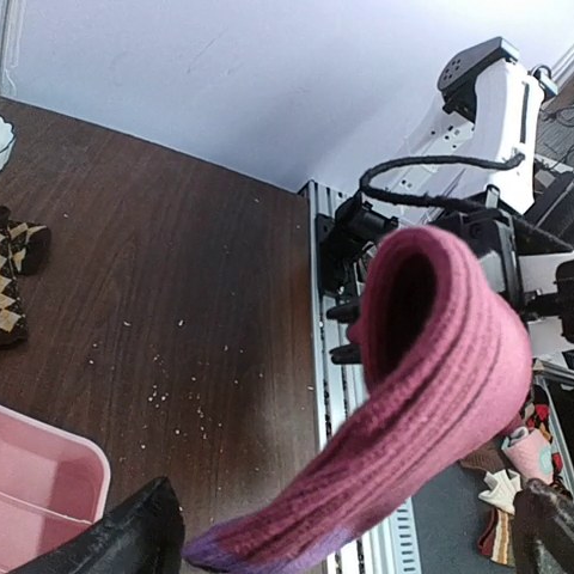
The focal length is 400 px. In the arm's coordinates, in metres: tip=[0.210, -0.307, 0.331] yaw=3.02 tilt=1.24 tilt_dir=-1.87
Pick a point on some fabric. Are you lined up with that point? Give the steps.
Fabric: at (444, 343)
Spot straight below the gripper: (348, 507)
Offset right in the picture ≈ -0.011 m (as if seen from straight overhead; perspective puts the point's pixel right of the landing spot)
Offset up in the picture ≈ 0.013 m
Picture right, in the arm's axes = (cos(yaw), sin(yaw)) = (cos(3.02), sin(3.02)) = (-0.993, 0.121)
Picture up, in the arm's axes = (-sin(yaw), cos(yaw)) = (-0.121, -0.993)
Move = offset right × picture right + offset up × picture up = -0.011 × (-0.993, 0.121) + 0.013 × (-0.121, -0.993) = (0.009, -0.014) m
New position = tip + move = (0.210, -0.307) + (0.009, -0.014) = (0.219, -0.321) m
Distance to move = √(0.009² + (-0.014)²) = 0.017 m
Lined up (within 0.02 m)? 0.017 < 0.02, so yes
